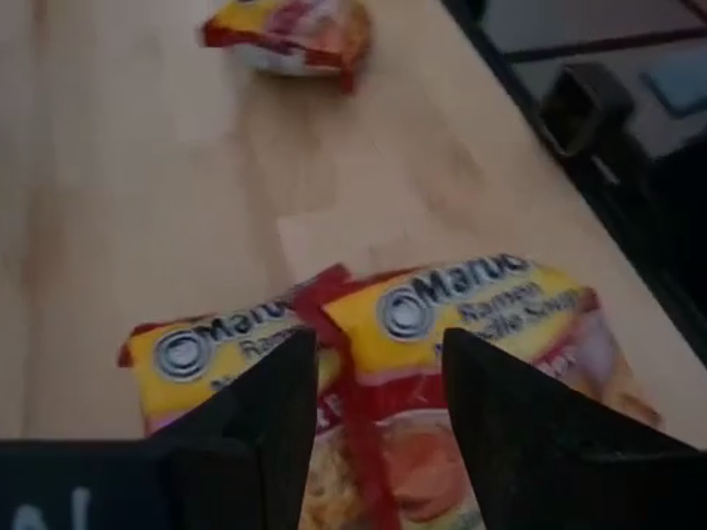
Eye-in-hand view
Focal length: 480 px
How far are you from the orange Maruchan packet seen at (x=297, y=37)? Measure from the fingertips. The distance separating the orange Maruchan packet seen at (x=297, y=37) from the fingertips is 26.1 centimetres.
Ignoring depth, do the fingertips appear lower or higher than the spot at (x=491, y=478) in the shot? The fingertips are higher in the shot.
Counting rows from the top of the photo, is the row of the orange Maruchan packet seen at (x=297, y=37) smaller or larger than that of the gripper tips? The row number is smaller for the orange Maruchan packet seen at (x=297, y=37).
